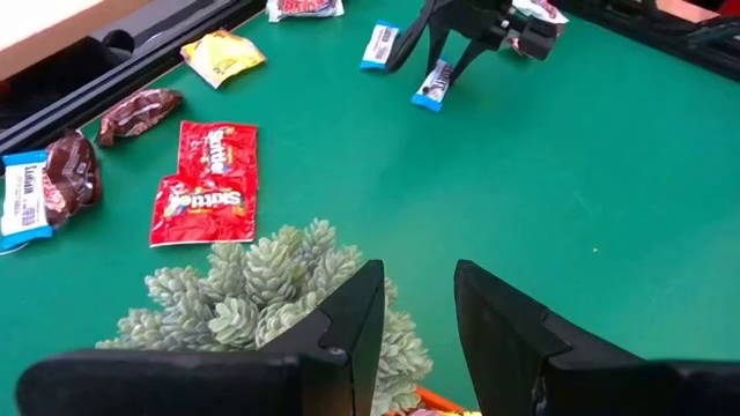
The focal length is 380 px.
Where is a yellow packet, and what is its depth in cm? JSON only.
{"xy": [222, 53], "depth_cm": 41.9}
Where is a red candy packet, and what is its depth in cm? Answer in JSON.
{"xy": [204, 207], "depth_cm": 31.8}
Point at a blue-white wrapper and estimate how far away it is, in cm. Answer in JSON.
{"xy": [24, 225], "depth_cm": 29.7}
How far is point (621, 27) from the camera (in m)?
0.535
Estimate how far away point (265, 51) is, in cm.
44.7
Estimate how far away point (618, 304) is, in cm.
32.2
